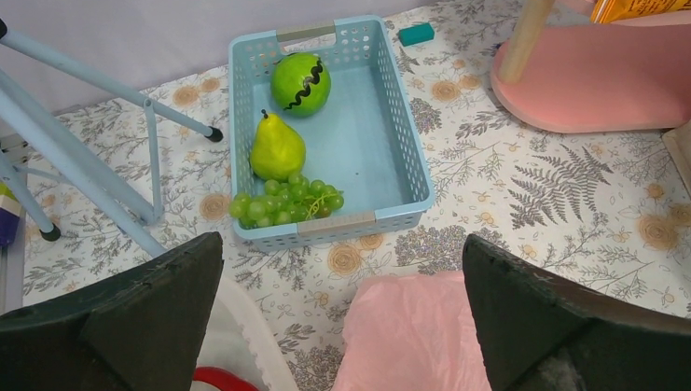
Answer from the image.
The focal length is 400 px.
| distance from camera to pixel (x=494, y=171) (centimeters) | 51.3 |
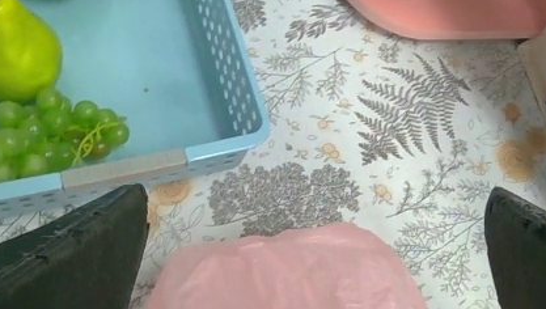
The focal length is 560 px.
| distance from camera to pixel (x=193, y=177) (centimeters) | 46.9 |
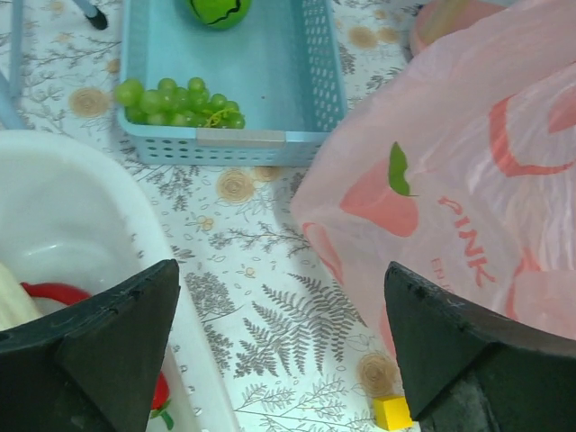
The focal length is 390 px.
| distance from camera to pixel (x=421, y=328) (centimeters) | 10.8 |
